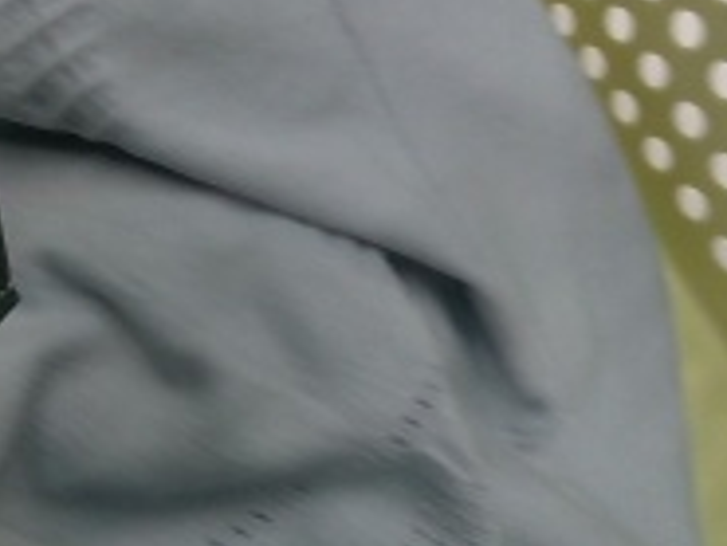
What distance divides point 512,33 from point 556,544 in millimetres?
104

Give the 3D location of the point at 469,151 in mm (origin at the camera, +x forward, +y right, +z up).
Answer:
(176, 22, 25)

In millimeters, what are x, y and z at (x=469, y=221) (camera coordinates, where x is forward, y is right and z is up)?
(168, 21, 10)

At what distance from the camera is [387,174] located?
0.511 feet

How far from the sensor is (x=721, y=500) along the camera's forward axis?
0.658 ft

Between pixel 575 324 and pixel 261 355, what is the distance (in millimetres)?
80

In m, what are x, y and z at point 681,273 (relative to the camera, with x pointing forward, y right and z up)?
(0.218, 0.081, 0.000)

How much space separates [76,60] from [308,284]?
5.2 centimetres

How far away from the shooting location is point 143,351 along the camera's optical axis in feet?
0.453

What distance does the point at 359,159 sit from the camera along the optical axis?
0.154 meters

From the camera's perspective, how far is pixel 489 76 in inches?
7.01

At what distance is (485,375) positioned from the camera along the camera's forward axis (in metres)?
0.170

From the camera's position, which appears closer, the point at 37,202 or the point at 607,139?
the point at 37,202

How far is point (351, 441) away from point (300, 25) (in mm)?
74

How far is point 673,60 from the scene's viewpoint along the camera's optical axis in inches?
7.73

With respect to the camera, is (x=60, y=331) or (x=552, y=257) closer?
(x=60, y=331)

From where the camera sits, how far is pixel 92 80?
135 mm

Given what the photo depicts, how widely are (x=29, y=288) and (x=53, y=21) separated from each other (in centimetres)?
4.3

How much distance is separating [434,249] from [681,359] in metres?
0.091

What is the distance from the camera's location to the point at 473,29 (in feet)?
0.582

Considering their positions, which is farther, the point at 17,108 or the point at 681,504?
the point at 681,504
